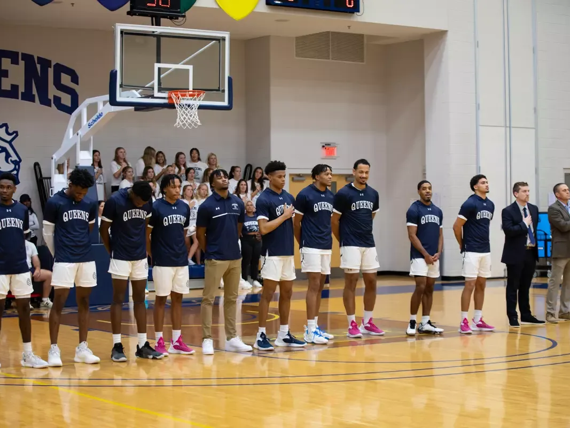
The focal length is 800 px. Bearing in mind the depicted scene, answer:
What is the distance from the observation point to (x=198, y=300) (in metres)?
14.2

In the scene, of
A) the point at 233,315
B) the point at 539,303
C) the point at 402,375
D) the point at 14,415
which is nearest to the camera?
the point at 14,415

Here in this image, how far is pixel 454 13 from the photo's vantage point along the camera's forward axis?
18165 millimetres

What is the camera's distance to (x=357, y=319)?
37.3 feet

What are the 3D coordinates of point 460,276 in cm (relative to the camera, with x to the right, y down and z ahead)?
(406, 145, 1848)

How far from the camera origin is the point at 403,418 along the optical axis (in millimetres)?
5792

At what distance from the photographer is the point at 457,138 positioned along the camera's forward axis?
1812cm

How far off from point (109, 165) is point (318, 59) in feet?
18.5

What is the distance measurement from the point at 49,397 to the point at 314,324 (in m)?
3.62

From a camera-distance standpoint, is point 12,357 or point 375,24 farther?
point 375,24

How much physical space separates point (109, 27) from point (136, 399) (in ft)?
40.8

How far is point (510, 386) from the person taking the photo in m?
6.84

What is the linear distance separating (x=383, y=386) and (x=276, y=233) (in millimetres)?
2672

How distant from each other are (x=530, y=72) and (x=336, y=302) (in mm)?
8704

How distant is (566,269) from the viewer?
1122 cm

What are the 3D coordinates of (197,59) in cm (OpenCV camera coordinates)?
(-132, -234, 1207)

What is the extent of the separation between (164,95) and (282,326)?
13.9 ft

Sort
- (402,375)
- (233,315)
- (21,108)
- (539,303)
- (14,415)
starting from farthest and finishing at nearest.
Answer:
(21,108) → (539,303) → (233,315) → (402,375) → (14,415)

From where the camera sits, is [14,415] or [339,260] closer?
[14,415]

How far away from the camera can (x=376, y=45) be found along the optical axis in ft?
66.3

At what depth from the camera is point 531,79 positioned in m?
19.0

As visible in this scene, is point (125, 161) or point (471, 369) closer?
point (471, 369)

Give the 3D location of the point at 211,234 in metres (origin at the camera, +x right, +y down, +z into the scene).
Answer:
(-0.82, 0.23, 8.89)
